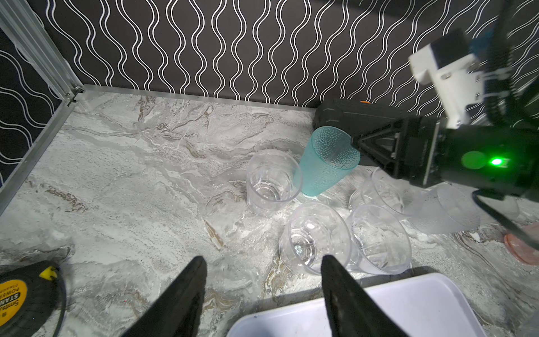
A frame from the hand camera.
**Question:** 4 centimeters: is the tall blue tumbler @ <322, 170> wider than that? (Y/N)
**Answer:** Y.

